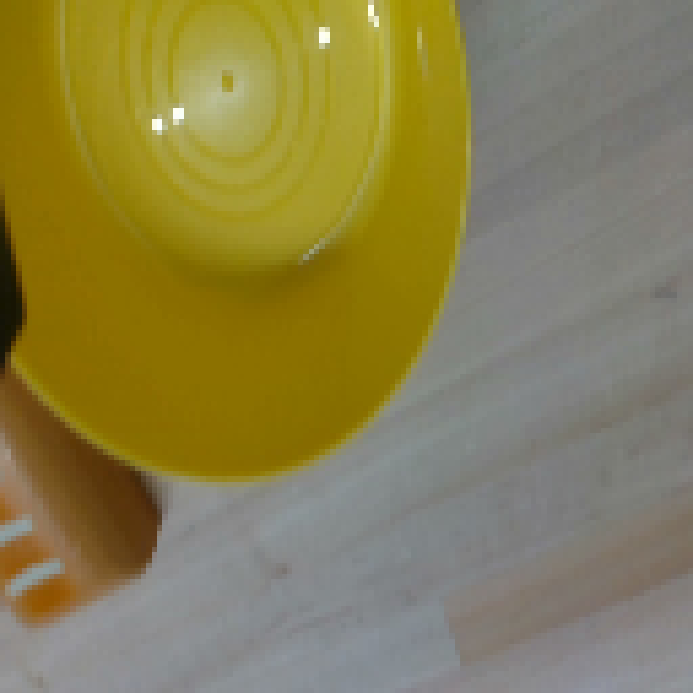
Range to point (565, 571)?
The camera is 259 millimeters from point (565, 571).
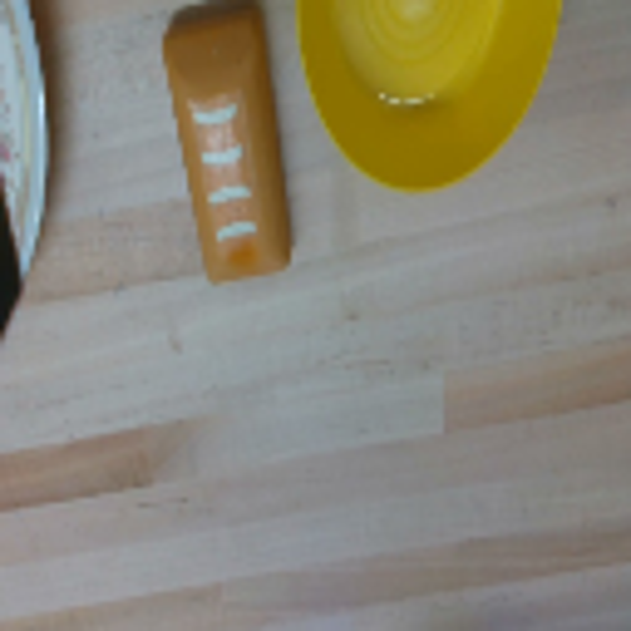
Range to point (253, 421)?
The camera is 386 millimeters from point (253, 421).
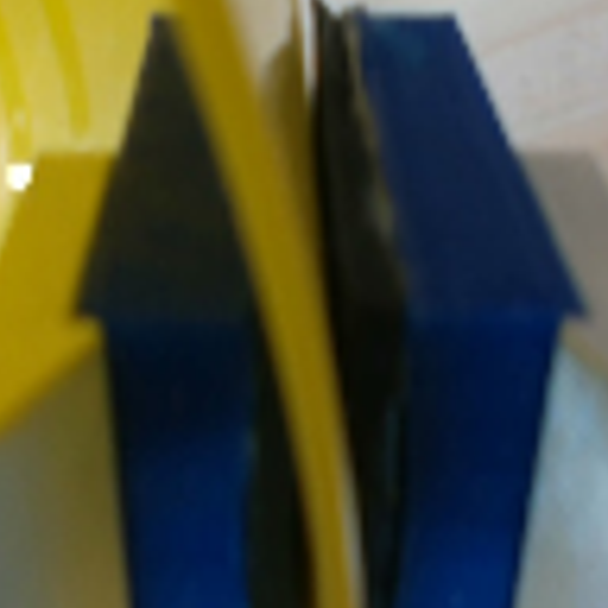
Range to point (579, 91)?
The camera is 344 millimeters from point (579, 91).
